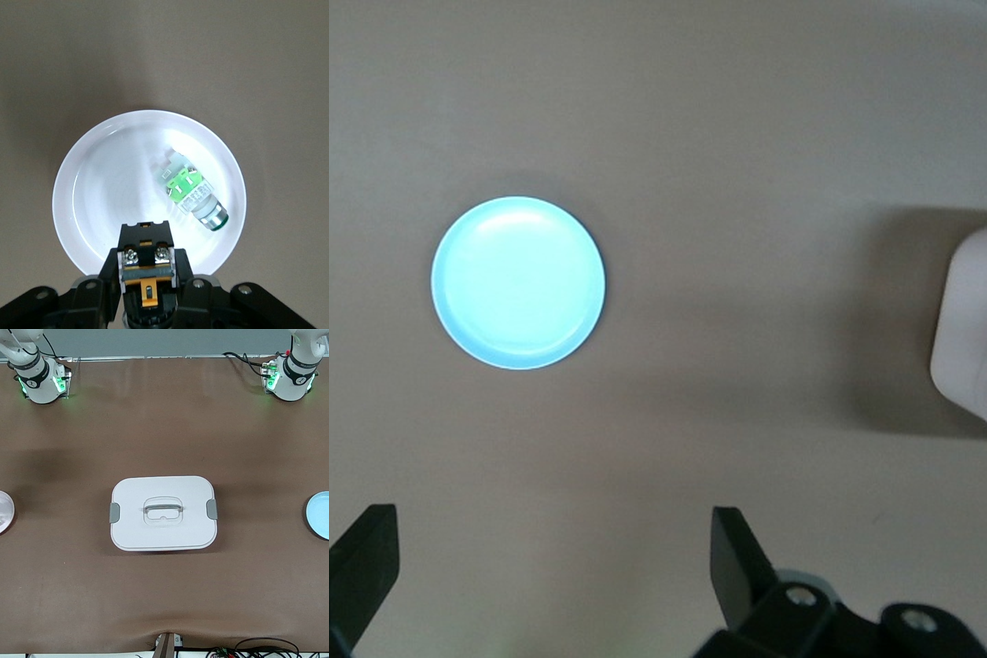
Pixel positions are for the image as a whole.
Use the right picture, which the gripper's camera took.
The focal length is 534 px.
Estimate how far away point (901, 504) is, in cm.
63.5
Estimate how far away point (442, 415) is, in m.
0.620
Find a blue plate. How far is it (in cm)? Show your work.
Position in the image: (518, 282)
Edges: (431, 284), (606, 284)
Size in the image = 606 - 431 = 175 px
Physical size ≈ 18.9 cm
Distance = focal length * physical size / size in the image = 534 * 18.9 / 175 = 57.7 cm
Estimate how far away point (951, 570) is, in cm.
65.1
